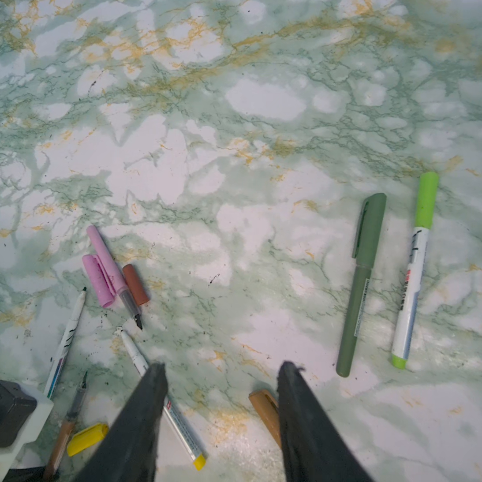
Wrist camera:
> Moving forward 6 cm along where it's aimed, does the hand stay short of the light green pen at 414,273? True or false?
True
> What lateral offset separates the light green pen at 414,273 from the gripper's fingertips, in centimetres?
14.8 cm to the right
> Distance, please: fingertips to the dark green pen at 361,282. In centimetres, please.
17.9 cm
> What's the straight-line gap from fingertip to the uncapped pink pen at 103,249, in centimetres?
25.3 cm
